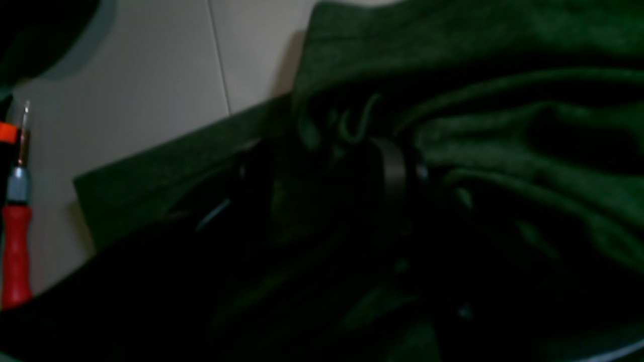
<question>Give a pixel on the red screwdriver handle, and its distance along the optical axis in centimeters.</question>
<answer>15,251, 15.5 cm</answer>
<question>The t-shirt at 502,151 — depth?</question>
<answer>I'd say 12.0 cm.</answer>
